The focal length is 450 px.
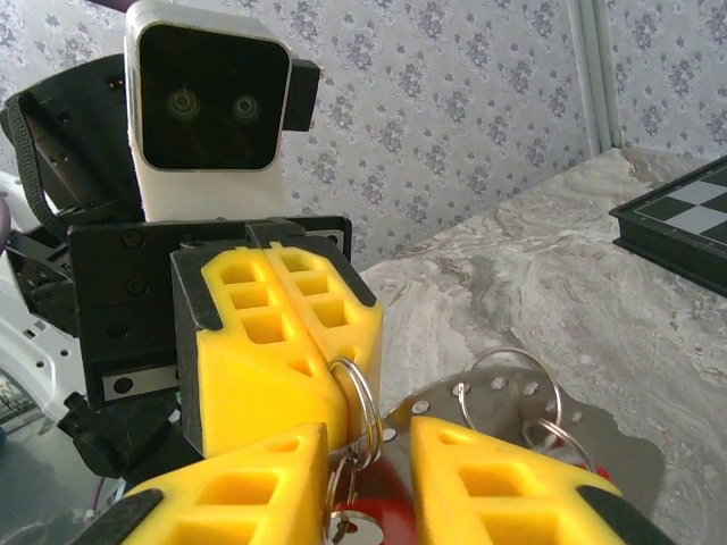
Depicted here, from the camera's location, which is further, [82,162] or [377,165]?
[377,165]

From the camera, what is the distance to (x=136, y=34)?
114 millimetres

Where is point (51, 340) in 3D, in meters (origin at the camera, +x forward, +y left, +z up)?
(0.364, 0.260, -0.056)

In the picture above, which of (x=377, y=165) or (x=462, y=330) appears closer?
(x=462, y=330)

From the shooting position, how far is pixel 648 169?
2.070 feet

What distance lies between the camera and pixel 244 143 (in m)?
0.145

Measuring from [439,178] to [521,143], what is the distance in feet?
0.520

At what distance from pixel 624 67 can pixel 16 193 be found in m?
0.794

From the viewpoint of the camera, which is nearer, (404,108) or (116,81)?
(116,81)

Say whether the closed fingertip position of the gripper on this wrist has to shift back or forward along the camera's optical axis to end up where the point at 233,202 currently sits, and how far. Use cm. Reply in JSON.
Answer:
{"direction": "forward", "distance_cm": 6.2}

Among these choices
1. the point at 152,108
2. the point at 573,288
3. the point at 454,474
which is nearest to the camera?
the point at 454,474

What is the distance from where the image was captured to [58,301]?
24.5cm

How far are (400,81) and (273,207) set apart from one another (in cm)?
57.4

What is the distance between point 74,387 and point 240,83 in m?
0.341

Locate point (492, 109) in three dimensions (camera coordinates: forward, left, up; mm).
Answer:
(720, -208, 266)

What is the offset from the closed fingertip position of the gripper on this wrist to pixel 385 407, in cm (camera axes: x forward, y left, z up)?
(34.9, -2.0, -9.8)

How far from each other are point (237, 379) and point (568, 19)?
31.88 inches

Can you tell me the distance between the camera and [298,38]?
0.609 meters

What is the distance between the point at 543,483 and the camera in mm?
64

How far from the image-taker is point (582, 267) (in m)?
0.506

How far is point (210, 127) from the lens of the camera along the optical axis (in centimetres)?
13.7

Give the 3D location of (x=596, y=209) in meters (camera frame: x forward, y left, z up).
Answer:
(0.594, -0.313, 0.086)

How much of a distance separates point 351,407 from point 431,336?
1.380 feet

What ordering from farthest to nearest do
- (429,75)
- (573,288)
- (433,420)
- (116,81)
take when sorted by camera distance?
(429,75) > (573,288) > (116,81) > (433,420)

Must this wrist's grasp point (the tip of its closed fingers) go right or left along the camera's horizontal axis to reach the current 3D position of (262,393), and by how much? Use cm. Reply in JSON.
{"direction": "left", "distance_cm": 2.3}

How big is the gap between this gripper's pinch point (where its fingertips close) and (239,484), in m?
0.030

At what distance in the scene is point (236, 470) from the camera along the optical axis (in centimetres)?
7.1
